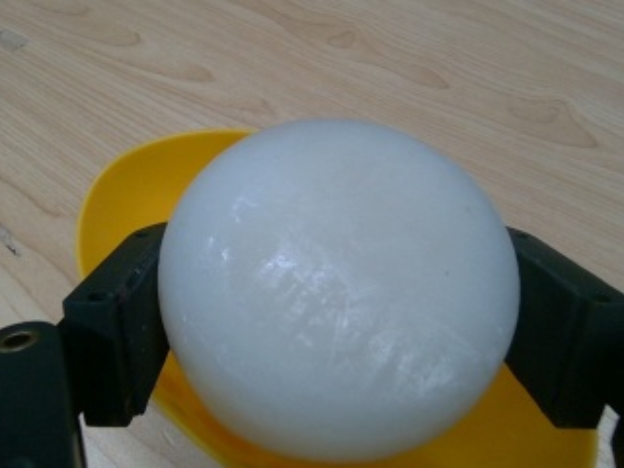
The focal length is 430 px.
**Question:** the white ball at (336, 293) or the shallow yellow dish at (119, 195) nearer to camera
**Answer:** the white ball

